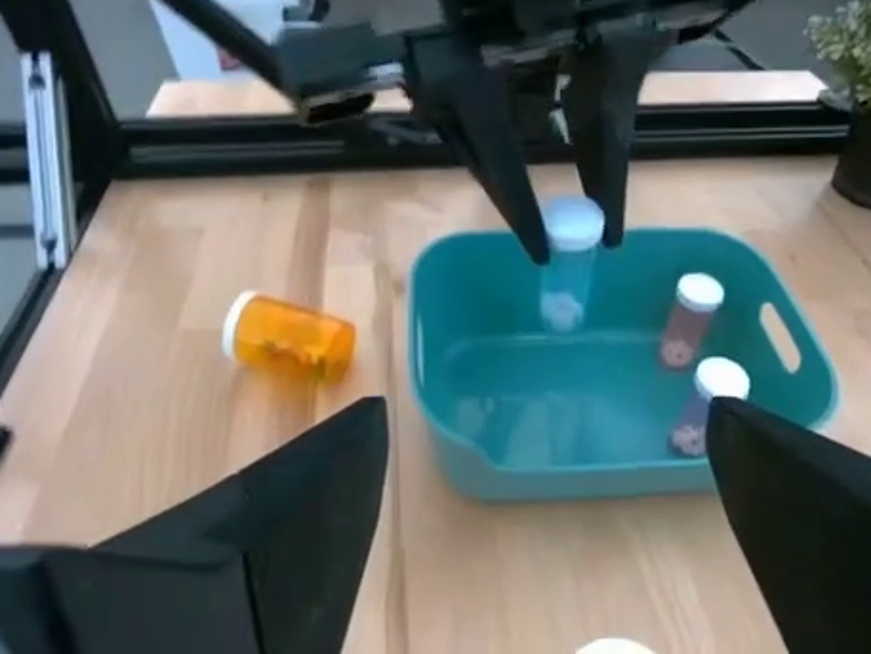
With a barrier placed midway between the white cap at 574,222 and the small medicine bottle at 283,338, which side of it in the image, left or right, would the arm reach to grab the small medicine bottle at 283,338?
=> left
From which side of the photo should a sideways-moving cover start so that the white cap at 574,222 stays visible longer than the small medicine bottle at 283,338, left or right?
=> left
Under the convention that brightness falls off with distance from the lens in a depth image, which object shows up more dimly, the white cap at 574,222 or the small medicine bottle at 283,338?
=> the small medicine bottle
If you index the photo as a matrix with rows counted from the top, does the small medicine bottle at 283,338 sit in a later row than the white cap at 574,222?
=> yes
